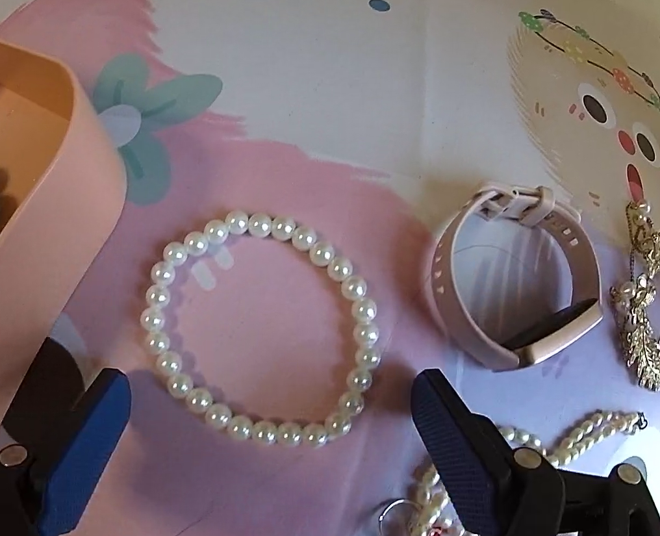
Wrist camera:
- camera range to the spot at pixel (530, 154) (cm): 15.5
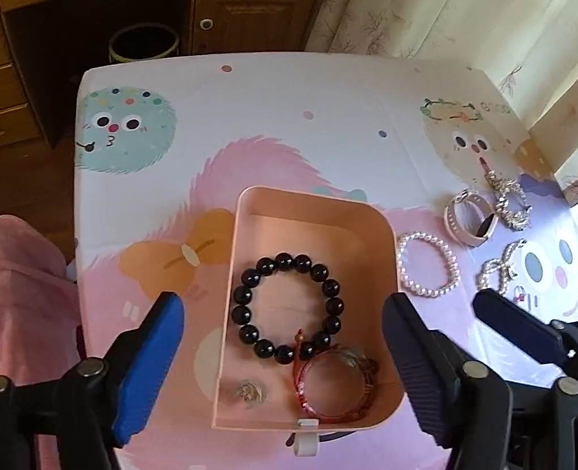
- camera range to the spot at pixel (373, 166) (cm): 36.3
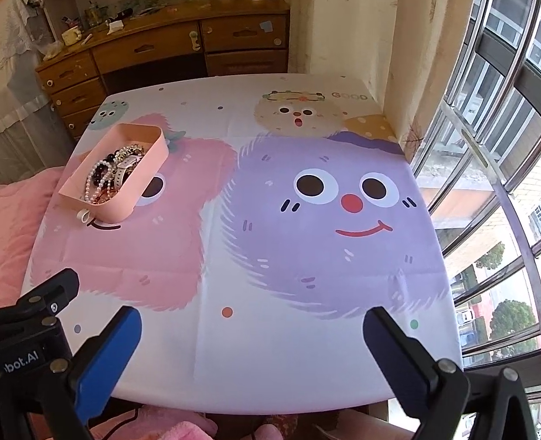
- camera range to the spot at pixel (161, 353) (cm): 26.4
